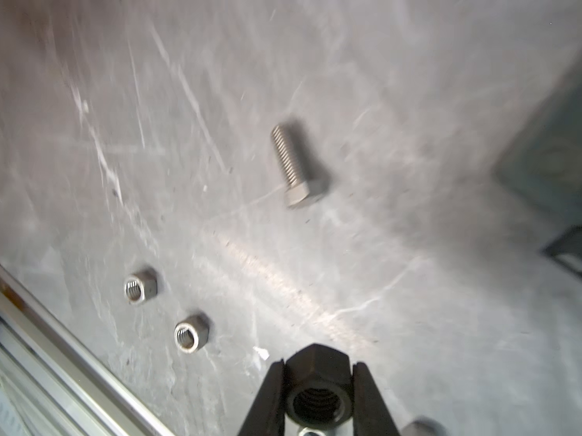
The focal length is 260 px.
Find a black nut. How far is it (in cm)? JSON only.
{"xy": [318, 368], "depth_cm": 8.3}
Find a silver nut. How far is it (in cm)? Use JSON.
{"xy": [191, 329], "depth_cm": 20.7}
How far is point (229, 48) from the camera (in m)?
0.19
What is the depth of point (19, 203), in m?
0.27
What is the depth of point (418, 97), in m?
0.16
